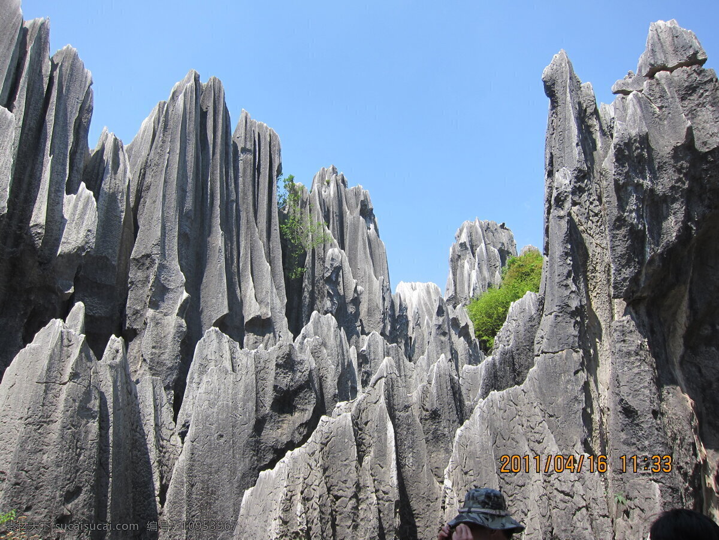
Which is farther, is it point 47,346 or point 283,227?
point 283,227

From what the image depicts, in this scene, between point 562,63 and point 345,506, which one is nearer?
point 345,506

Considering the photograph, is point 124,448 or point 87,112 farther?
point 87,112

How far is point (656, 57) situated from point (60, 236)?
12.8 meters

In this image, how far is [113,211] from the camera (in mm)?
16141

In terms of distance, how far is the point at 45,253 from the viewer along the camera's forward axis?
1379cm

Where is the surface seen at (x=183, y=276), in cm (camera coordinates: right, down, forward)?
(-482, 19, 1641)

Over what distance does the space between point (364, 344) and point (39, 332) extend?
14.9 metres

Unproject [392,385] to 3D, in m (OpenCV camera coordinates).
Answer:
(0.48, 1.69, 8.80)

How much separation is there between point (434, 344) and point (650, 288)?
1920cm

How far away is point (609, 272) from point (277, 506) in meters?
4.89

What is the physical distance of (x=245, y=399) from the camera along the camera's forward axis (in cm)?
888

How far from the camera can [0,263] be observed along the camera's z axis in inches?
513

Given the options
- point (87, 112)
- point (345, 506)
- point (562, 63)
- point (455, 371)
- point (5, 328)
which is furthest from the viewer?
point (87, 112)

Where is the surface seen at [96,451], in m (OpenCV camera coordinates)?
(-3.01, 2.08, 6.86)

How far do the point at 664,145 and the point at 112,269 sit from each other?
43.2 feet

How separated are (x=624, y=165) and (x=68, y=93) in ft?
46.4

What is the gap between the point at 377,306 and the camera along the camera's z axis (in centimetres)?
2820

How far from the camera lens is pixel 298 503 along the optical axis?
6348mm

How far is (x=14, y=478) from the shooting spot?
20.6ft

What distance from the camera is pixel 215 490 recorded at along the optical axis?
8086 mm

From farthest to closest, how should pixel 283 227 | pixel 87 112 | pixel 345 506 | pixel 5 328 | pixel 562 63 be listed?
pixel 283 227
pixel 87 112
pixel 5 328
pixel 562 63
pixel 345 506

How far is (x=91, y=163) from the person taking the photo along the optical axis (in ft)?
54.2
